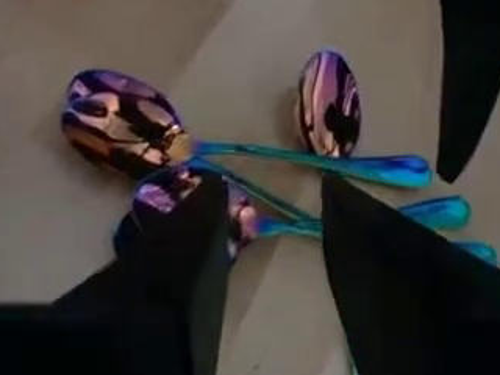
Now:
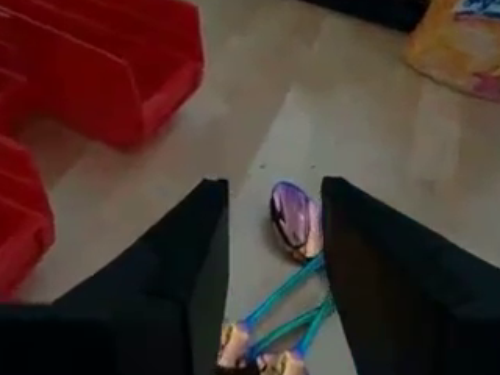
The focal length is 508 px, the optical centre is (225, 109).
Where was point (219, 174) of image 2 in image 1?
out of view
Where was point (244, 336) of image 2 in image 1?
hidden
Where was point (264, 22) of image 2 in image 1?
out of view
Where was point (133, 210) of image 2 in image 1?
[82, 14]
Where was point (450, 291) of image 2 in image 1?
on the gripper
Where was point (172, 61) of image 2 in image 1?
out of view
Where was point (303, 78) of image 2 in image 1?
out of view
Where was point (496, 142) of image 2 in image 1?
out of view
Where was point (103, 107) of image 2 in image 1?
out of view
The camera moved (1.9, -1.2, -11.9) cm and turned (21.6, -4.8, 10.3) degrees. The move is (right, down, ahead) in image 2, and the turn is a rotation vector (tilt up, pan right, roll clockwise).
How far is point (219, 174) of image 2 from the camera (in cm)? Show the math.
In image 1: out of view, so can't triangulate
Depth ≈ 44.0 cm
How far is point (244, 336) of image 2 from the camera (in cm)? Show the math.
In image 1: hidden, so can't triangulate
Depth ≈ 32.6 cm
